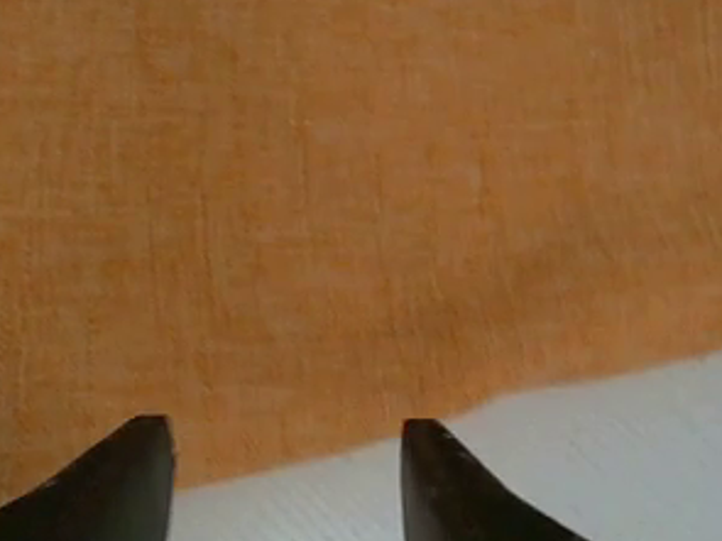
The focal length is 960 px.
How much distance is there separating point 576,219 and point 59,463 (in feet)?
0.590

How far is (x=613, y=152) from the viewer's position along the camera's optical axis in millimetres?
330

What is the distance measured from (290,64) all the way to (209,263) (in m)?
0.075

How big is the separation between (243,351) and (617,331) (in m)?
0.121

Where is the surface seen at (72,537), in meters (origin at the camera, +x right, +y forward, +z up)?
(-0.029, 0.094, -0.027)

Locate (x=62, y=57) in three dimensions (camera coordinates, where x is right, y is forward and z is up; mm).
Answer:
(-87, 281, 62)

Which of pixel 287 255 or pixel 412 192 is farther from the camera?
pixel 412 192

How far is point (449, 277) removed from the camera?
0.982ft

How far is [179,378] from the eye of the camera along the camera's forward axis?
0.253 m

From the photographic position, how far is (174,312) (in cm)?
26.3

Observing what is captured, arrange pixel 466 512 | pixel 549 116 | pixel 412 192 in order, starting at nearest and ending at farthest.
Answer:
1. pixel 466 512
2. pixel 412 192
3. pixel 549 116

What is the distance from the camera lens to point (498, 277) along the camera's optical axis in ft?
0.992

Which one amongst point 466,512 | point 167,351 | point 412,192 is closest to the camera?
point 466,512

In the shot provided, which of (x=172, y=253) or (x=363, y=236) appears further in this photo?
(x=363, y=236)

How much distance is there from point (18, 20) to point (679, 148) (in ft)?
0.715

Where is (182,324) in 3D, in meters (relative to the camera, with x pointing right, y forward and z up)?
(-0.049, 0.262, -0.015)

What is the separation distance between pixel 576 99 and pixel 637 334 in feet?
0.279

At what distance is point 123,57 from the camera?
0.950ft

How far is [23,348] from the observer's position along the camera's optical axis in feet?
0.786

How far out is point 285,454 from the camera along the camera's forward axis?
26.2 centimetres

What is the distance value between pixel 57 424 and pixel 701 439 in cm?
22.1

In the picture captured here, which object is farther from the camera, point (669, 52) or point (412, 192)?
point (669, 52)

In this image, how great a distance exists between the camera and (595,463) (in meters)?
0.321
